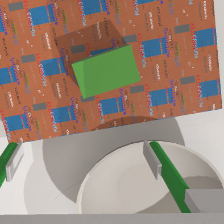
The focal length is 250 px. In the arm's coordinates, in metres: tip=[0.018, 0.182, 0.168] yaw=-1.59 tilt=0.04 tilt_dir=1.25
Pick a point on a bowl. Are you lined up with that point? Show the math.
Bowl: at (137, 182)
Going straight down, the gripper lands at: (86, 104)
Offset right in the image ≈ 0.061 m
Offset up in the image ≈ -0.104 m
Image right, in the arm's axes = (cos(yaw), sin(yaw)) = (cos(-1.59), sin(-1.59)) = (-0.019, -1.000)
Image up, in the arm's axes = (-sin(yaw), cos(yaw)) = (1.000, -0.019)
Move = offset right * image right + offset up * image up = 0.061 * (-0.019, -1.000) + (-0.104) * (1.000, -0.019) = (-0.105, -0.059) m
Goal = tip + move = (0.018, 0.182) + (-0.105, -0.059) = (-0.087, 0.123) m
Length of the move = sqrt((-0.105)^2 + (-0.059)^2) = 0.120 m
Lined up (within 0.02 m)? 0.120 >= 0.02, so no
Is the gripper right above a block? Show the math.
Block: at (106, 71)
Going straight down, the gripper lands at: (86, 104)
Offset right in the image ≈ 0.019 m
Offset up in the image ≈ 0.037 m
Image right, in the arm's axes = (cos(yaw), sin(yaw)) = (cos(-1.59), sin(-1.59)) = (-0.019, -1.000)
Image up, in the arm's axes = (-sin(yaw), cos(yaw)) = (1.000, -0.019)
Move = offset right * image right + offset up * image up = 0.019 * (-0.019, -1.000) + 0.037 * (1.000, -0.019) = (0.037, -0.020) m
Goal = tip + move = (0.018, 0.182) + (0.037, -0.020) = (0.055, 0.162) m
Length of the move = sqrt(0.037^2 + (-0.020)^2) = 0.042 m
Lined up (within 0.02 m)? 0.042 >= 0.02, so no
